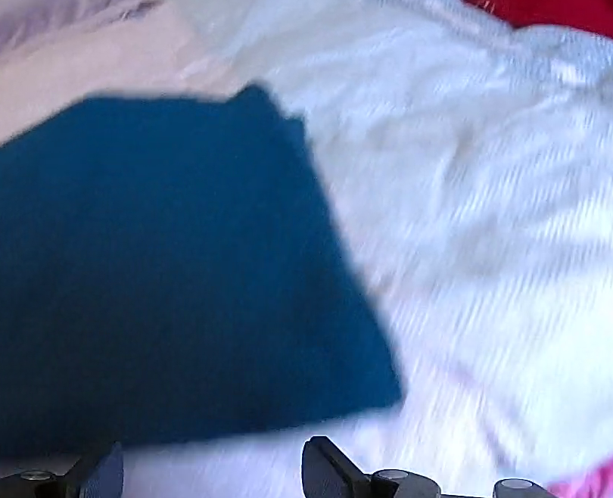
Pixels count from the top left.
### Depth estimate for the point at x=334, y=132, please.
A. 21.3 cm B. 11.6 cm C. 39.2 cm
C

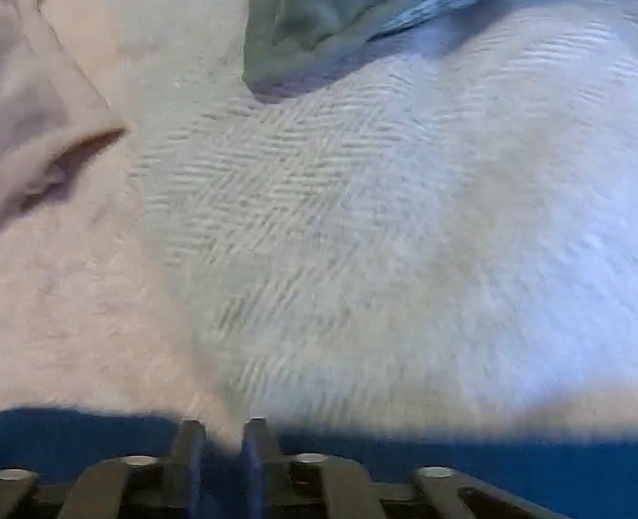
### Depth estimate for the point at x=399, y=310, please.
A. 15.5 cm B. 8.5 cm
A

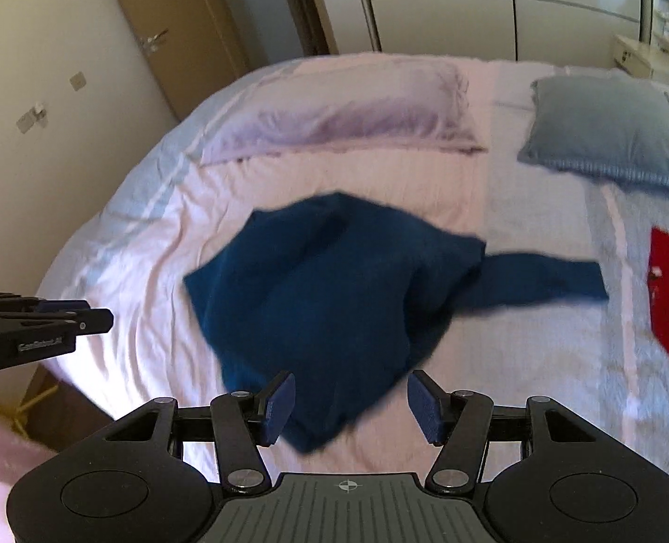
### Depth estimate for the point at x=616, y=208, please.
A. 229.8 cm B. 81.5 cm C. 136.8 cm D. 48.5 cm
D

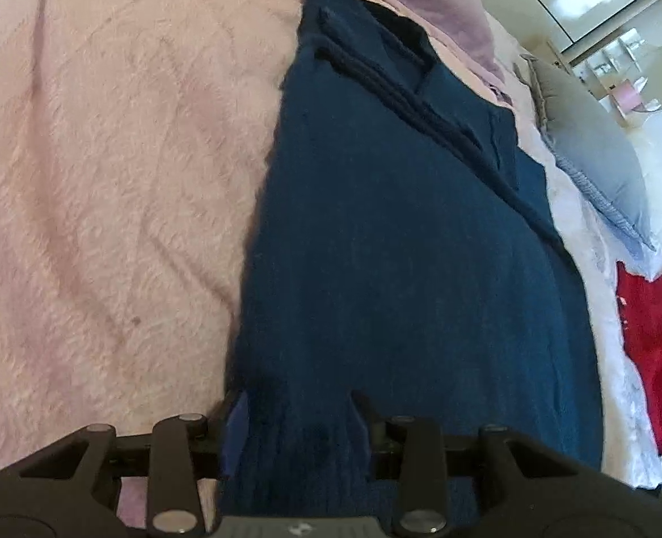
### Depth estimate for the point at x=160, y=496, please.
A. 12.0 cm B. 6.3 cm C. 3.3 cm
B

